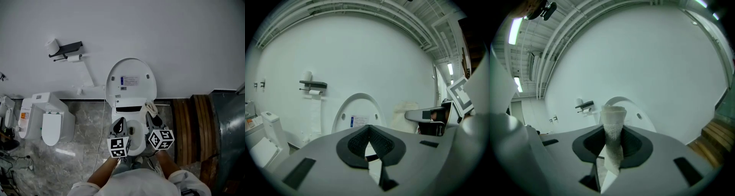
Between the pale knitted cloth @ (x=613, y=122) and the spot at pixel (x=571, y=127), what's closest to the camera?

the pale knitted cloth @ (x=613, y=122)

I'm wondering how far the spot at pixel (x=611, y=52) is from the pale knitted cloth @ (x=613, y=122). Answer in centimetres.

74.2 centimeters

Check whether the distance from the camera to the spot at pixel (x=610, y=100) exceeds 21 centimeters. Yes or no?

yes

